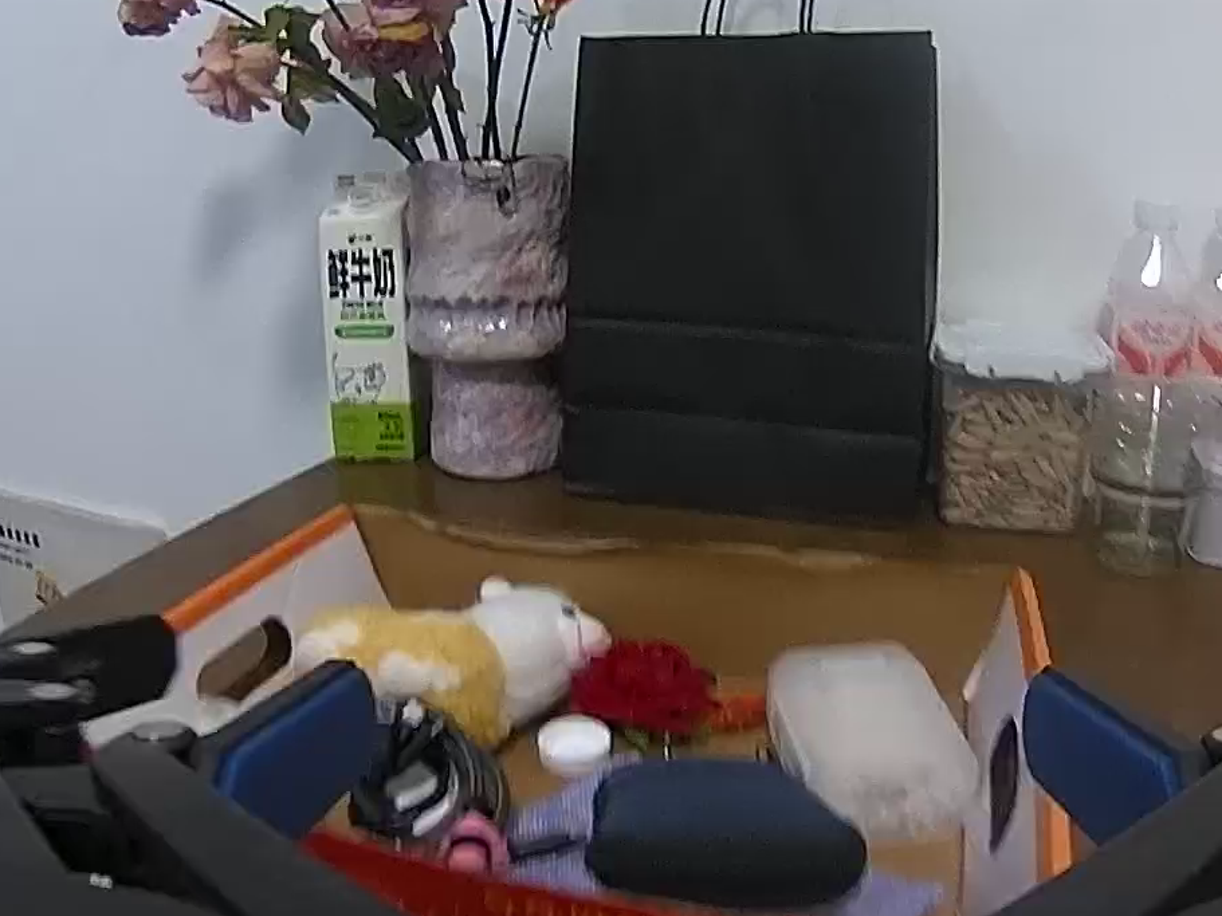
Find the depth of the red flower at <644, 685>. In millimetres, please.
Answer: 408 mm
I need the length of the red flower at <644, 685>. In millimetres, please.
Answer: 58 mm
In this image, is the white container at <860, 722> narrower than 130 mm? (yes/no)
Answer: yes
How far is the white container at <860, 722> from the red flower at <644, 685>? In millimetres, please.
Answer: 95 mm
